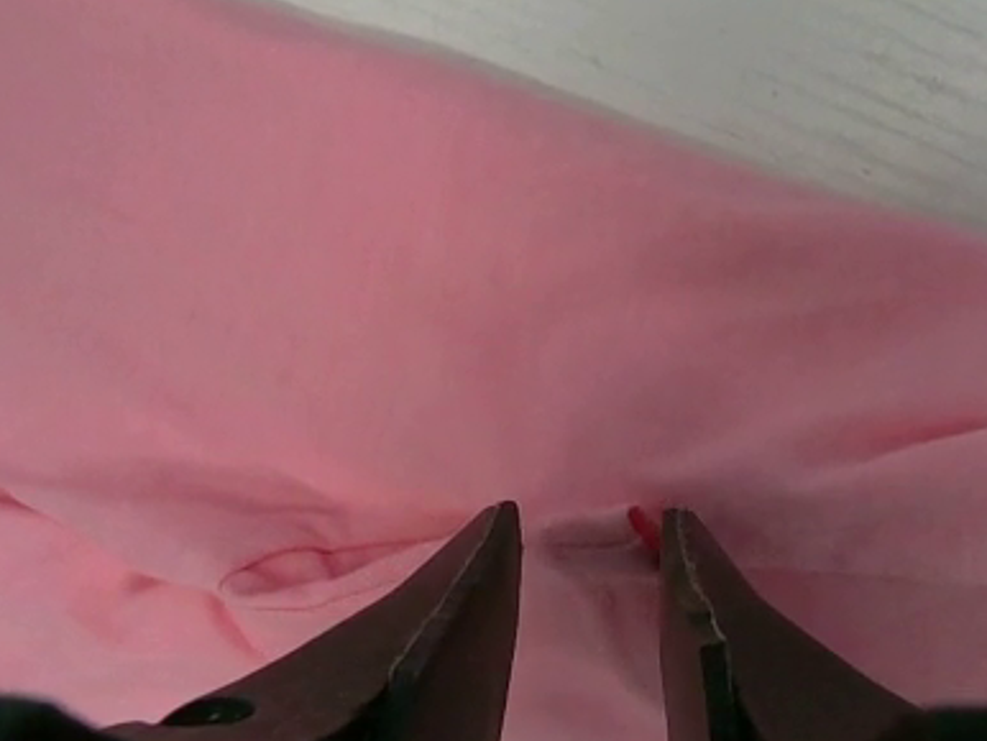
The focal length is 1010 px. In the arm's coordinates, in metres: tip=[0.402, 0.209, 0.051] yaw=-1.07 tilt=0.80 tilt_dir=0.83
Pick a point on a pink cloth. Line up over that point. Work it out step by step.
Pink cloth: at (210, 292)
Where the gripper would land: (626, 507)
Error right in the picture ~ -0.093 m
Error up in the picture ~ 0.034 m
Picture right, in the arm's axes = (cos(yaw), sin(yaw)) = (cos(-1.07), sin(-1.07)) = (0.480, -0.877)
Picture up, in the arm's axes = (-sin(yaw), cos(yaw)) = (0.877, 0.480)
Move = error right * picture right + error up * picture up = -0.093 * (0.480, -0.877) + 0.034 * (0.877, 0.480) = (-0.015, 0.098) m
Goal = tip + move = (0.402, 0.209) + (-0.015, 0.098) = (0.387, 0.307) m
Distance to move = sqrt((-0.015)**2 + 0.098**2) = 0.099 m
Lined up already (within 0.02 m)? 0.099 >= 0.02, so no
